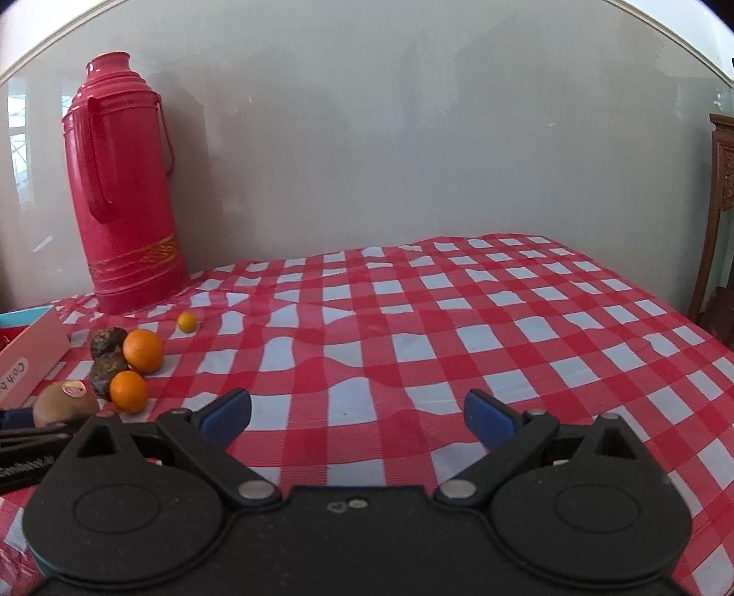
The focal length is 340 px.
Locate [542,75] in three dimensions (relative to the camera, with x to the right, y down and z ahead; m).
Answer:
(0.316, -0.404, 0.415)

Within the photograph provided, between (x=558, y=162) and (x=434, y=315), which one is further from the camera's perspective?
(x=558, y=162)

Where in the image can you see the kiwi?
(64, 404)

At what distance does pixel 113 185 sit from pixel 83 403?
0.915 feet

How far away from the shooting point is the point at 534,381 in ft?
0.692

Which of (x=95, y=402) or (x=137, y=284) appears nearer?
(x=95, y=402)

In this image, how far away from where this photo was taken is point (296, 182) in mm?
479

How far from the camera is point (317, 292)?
1.240 ft

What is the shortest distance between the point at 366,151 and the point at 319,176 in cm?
7.9

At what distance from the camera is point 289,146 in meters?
0.455

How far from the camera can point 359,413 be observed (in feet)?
0.667

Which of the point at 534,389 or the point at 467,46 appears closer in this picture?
the point at 534,389

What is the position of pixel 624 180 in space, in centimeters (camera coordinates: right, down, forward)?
(54.2, -26.6, 49.8)

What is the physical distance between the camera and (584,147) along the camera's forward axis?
47.2 centimetres

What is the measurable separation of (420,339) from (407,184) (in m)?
0.308

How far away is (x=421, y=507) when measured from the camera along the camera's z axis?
5.3cm

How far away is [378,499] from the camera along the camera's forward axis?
0.055 meters

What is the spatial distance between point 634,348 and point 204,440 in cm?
30.8
